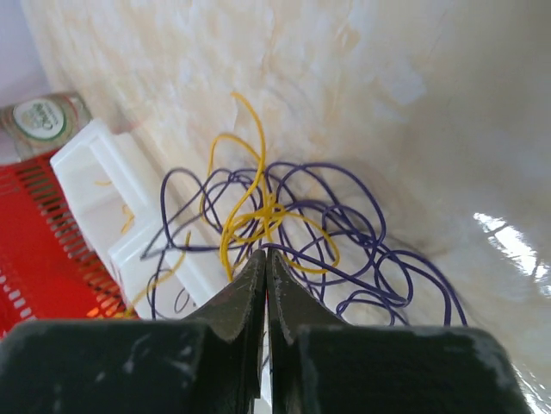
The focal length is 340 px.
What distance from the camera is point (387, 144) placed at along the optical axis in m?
0.128

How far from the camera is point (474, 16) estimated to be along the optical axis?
89 mm

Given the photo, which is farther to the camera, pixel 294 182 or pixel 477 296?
pixel 294 182

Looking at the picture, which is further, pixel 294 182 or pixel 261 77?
pixel 294 182

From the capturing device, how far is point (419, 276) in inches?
5.87

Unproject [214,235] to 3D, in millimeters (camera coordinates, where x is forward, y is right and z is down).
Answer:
(314, -56, 23)

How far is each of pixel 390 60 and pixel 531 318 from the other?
10.3 cm

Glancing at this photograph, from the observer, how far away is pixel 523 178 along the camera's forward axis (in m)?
0.099

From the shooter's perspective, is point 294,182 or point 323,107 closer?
point 323,107

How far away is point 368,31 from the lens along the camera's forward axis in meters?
0.113

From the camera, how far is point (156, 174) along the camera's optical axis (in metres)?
0.337

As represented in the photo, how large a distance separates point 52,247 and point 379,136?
0.629 meters

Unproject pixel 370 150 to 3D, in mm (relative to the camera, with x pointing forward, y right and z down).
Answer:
(136, 38, -24)

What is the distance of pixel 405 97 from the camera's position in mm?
114

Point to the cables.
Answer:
(270, 211)

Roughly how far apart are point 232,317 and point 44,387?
0.163ft

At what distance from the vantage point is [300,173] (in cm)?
17.6

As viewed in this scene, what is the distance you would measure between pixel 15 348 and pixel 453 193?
0.124 m
